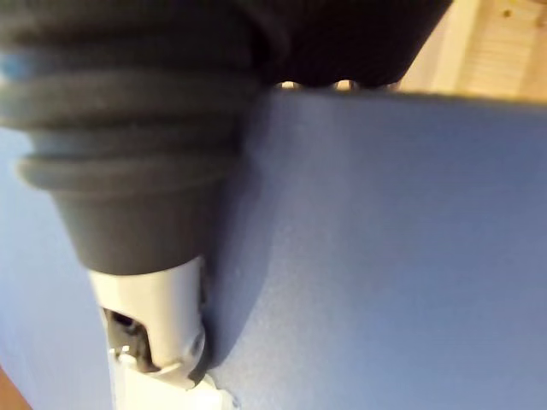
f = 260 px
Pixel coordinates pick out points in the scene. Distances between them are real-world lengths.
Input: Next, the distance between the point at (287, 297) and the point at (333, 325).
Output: 0.014 m
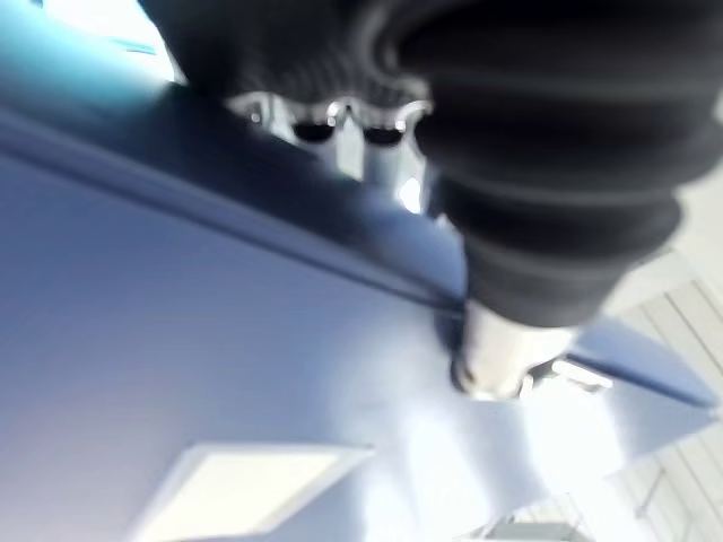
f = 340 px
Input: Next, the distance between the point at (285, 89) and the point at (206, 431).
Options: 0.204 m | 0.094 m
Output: 0.094 m
